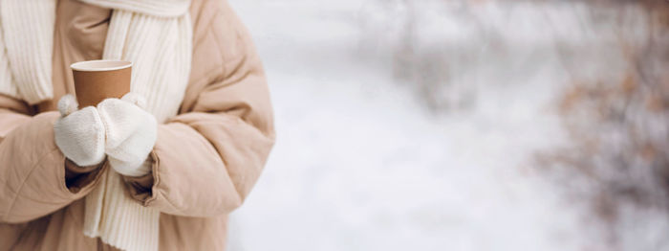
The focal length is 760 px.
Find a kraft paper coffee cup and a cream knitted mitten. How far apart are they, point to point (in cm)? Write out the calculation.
Kraft paper coffee cup: at (100, 80), depth ≈ 101.0 cm
Cream knitted mitten: at (128, 133), depth ≈ 103.3 cm
Gap in the image plane ≈ 7.6 cm
Depth gap = 103.3 − 101.0 = 2.3 cm
Distance = √(gap in the image plane² + depth gap²) = √(7.6² + 2.3²) = 7.9 cm
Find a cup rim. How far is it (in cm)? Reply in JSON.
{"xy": [100, 65], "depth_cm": 106.5}
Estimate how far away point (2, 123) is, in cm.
117.5
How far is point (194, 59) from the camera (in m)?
1.30
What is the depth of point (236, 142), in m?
1.29
